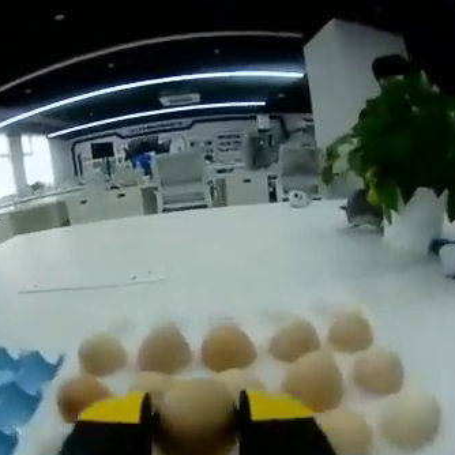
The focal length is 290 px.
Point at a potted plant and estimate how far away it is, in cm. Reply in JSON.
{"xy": [417, 147], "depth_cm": 32.0}
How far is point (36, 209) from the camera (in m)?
3.01
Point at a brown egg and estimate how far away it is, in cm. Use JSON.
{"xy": [296, 338], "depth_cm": 20.1}
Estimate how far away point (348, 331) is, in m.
0.20
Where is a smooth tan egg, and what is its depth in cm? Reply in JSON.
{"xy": [166, 352], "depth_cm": 20.7}
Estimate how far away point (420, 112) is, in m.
0.31
